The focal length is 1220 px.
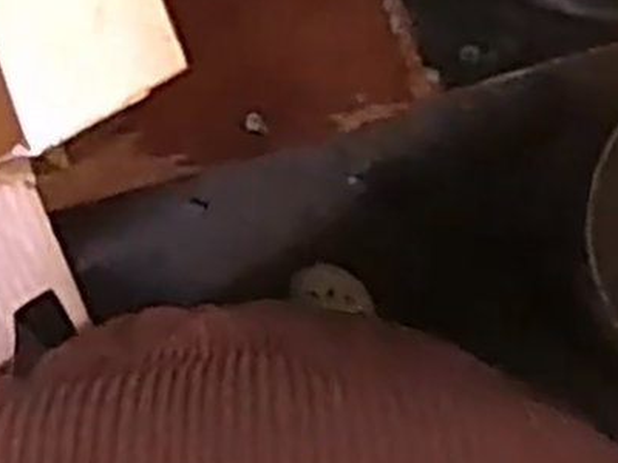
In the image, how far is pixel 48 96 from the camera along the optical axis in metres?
0.61

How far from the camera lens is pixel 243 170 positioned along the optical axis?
57.46 inches

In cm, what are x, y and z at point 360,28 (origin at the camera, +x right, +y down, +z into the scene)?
(3.2, -12.8, 77.6)

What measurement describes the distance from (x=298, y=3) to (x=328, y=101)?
0.212 feet

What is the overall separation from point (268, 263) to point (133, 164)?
71.2 cm

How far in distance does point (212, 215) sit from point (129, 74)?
907 millimetres

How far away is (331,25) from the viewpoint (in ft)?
2.55

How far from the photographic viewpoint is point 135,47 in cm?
56.9

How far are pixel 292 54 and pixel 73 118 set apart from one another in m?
0.21

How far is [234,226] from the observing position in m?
1.48

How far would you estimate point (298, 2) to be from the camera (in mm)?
779

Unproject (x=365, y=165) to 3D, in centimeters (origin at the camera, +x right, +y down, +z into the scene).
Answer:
(6.3, -7.7, 145.2)

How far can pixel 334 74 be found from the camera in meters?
0.78

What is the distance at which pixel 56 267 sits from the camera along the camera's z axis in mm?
660

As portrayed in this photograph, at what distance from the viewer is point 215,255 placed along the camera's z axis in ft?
4.88

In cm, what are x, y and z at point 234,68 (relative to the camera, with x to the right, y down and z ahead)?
(-4.8, -10.4, 78.3)
